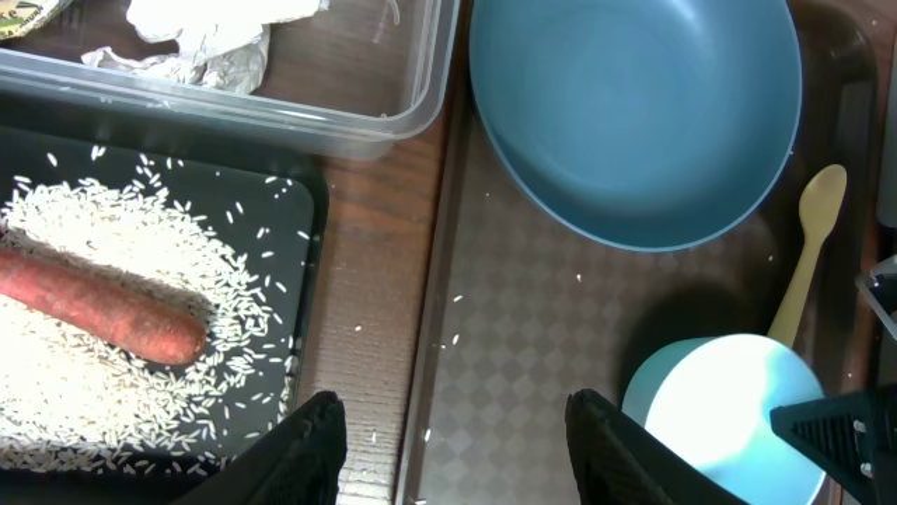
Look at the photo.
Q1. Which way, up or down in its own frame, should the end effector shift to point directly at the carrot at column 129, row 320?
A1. It's down in the gripper's frame.

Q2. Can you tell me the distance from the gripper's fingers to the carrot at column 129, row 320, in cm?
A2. 19.0cm.

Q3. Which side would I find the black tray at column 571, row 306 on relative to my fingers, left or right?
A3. Right, as far as I can tell.

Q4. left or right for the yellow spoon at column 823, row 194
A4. Right, I think.

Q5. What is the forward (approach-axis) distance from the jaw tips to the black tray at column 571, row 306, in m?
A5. 0.171m in the pointing direction.

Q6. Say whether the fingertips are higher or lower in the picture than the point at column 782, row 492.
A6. The fingertips are higher in the picture.

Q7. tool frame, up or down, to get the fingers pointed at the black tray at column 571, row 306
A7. It's down.

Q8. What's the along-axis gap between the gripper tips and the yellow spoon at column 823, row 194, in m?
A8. 0.231m ahead.

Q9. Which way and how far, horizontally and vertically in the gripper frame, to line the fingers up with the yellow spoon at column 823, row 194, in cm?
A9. Go 26.0cm to the right and 2.9cm down.

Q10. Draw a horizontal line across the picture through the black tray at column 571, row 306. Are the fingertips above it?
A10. No.

